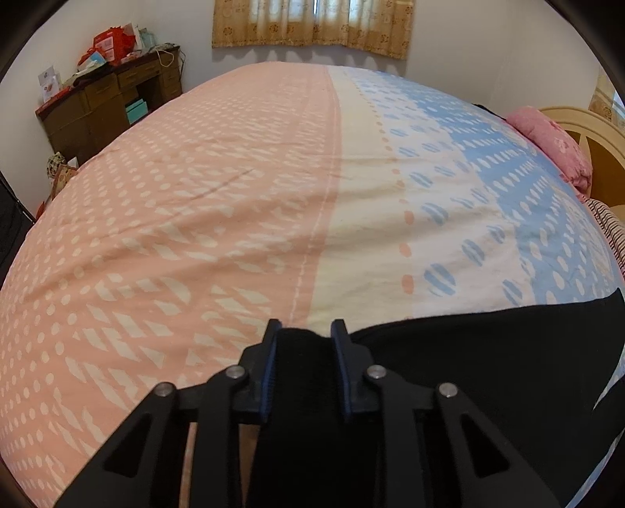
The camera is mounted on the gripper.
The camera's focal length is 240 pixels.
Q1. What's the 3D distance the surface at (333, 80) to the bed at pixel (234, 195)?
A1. ~63.3 centimetres

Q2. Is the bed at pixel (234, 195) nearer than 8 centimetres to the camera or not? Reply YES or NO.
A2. NO

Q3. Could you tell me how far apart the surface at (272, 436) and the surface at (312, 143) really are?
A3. ~27.6 centimetres

